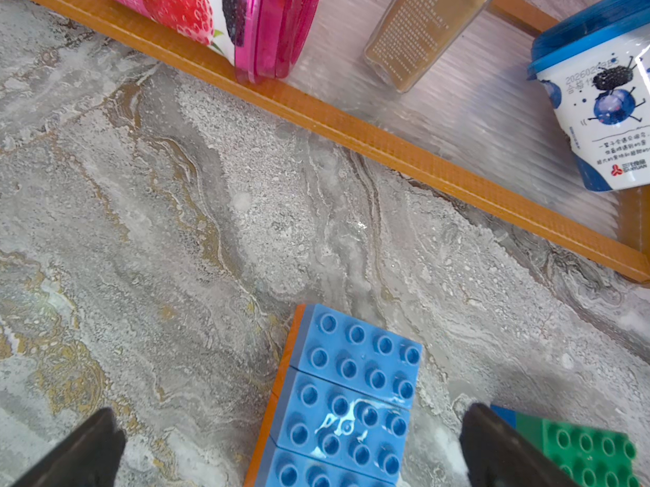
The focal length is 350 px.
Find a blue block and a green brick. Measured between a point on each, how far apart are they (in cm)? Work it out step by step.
Blue block: at (343, 350), depth ≈ 17.7 cm
Green brick: at (592, 453), depth ≈ 19.9 cm
Difference across the image ≈ 15.6 cm
Depth difference = 19.9 - 17.7 = 2.2 cm
Straight-line distance = sqrt(difference across the image^2 + depth difference^2) = sqrt(15.6^2 + 2.2^2) = 15.8 cm
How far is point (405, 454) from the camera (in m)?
0.21
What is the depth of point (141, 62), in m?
0.23
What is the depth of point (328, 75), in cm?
25.5
